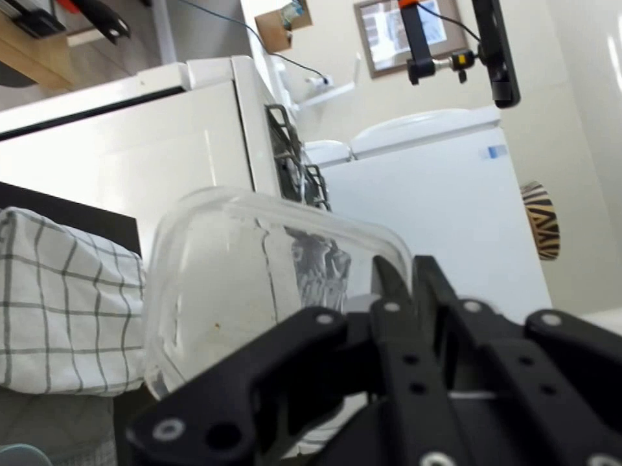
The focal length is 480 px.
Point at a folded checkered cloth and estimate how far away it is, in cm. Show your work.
Pixel: (65, 310)
Opposite edges: (63, 393), (72, 228)
Size in the image = √((72 - 63)² + (393 - 228)²) = 165 px
Real size ≈ 14.4 cm
Depth = focal length · real size / size in the image = 480 · 14.4 / 165 = 41.9 cm
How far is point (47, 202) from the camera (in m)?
0.461
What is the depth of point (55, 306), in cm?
40.1
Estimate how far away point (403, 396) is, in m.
0.085
